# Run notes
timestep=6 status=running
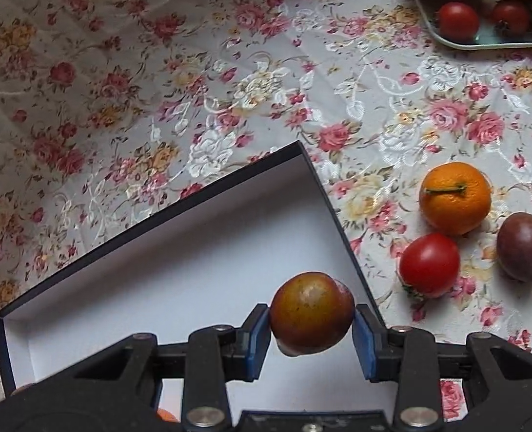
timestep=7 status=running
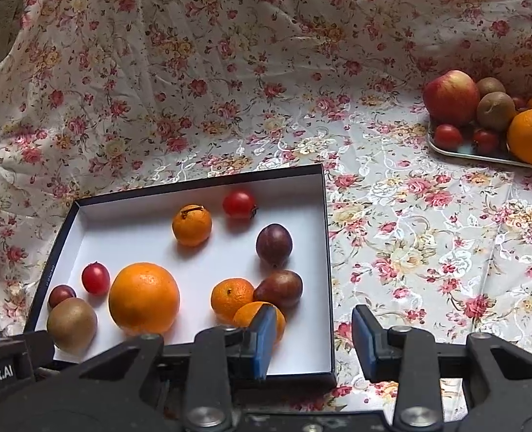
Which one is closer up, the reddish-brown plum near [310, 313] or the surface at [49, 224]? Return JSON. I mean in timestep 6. {"value": "reddish-brown plum near [310, 313]"}
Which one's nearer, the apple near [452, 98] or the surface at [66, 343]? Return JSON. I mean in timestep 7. {"value": "surface at [66, 343]"}
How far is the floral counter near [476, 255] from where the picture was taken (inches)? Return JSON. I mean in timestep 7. {"value_in": 11.6}
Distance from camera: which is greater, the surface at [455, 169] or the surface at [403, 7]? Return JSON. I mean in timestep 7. {"value": "surface at [403, 7]"}
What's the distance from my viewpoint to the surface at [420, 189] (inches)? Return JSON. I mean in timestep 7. {"value_in": 14.4}
